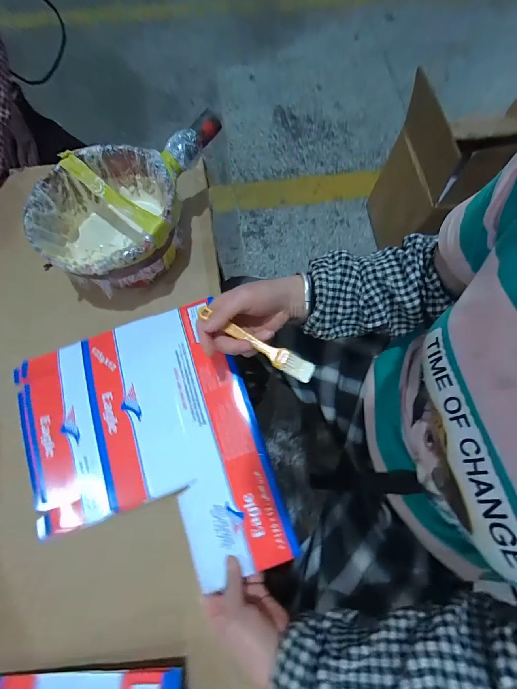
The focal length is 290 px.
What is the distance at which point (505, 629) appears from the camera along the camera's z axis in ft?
0.719

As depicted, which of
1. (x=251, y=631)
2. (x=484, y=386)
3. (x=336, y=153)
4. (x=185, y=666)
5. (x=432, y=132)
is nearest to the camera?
(x=484, y=386)

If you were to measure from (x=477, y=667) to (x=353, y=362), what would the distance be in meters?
0.318

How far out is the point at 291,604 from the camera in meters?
0.405

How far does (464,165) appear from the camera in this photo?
80.2 cm

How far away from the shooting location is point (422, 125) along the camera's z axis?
1046 mm

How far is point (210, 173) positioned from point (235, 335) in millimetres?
1379

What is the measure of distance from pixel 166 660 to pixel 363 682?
0.746ft

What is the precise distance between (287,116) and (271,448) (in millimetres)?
1754

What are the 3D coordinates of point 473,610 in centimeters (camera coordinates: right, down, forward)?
(19.3, 23.8, 25.8)

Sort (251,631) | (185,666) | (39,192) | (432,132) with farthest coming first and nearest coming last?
(432,132), (39,192), (185,666), (251,631)

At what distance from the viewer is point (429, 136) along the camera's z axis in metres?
1.096

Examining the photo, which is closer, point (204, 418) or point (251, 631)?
point (251, 631)

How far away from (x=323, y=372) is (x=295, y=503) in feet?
2.564

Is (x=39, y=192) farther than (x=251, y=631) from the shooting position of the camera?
Yes

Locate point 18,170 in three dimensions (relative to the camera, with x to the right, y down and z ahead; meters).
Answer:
(-0.433, -0.315, 0.519)

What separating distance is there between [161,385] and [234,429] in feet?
0.379

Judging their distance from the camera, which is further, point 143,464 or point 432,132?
point 432,132

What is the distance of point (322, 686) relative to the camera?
0.786 feet

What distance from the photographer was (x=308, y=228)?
4.398ft

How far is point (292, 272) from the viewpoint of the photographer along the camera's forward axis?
1.283 m

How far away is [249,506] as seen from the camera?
1.108ft

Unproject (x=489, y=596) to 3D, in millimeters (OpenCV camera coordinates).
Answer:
(209, 229, 261)
